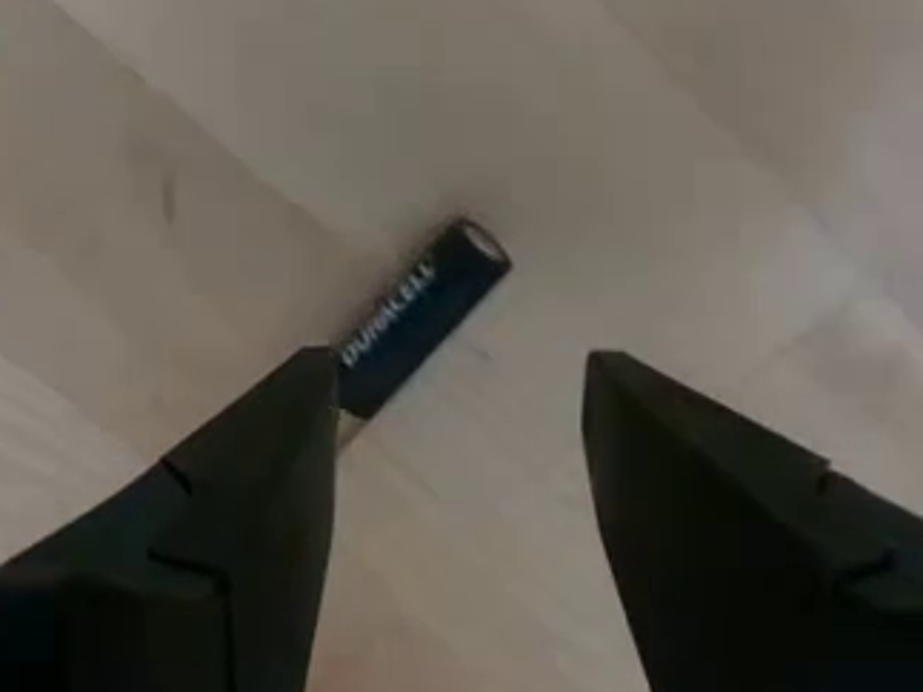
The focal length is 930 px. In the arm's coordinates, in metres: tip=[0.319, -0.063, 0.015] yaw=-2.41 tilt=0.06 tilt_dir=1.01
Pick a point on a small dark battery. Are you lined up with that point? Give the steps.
Small dark battery: at (418, 307)
Spot straight below the gripper: (465, 301)
Offset right in the image ≈ -0.006 m
Offset up in the image ≈ -0.001 m
Image right, in the arm's axes = (cos(yaw), sin(yaw)) = (cos(-2.41), sin(-2.41)) = (-0.744, -0.668)
Image up, in the arm's axes = (-sin(yaw), cos(yaw)) = (0.668, -0.744)
Move = offset right * image right + offset up * image up = -0.006 * (-0.744, -0.668) + (-0.001) * (0.668, -0.744) = (0.004, 0.005) m
Goal = tip + move = (0.319, -0.063) + (0.004, 0.005) = (0.323, -0.058) m
Length of the move = sqrt(0.004^2 + 0.005^2) = 0.006 m
Lined up (within 0.02 m)? 0.006 < 0.02, so yes
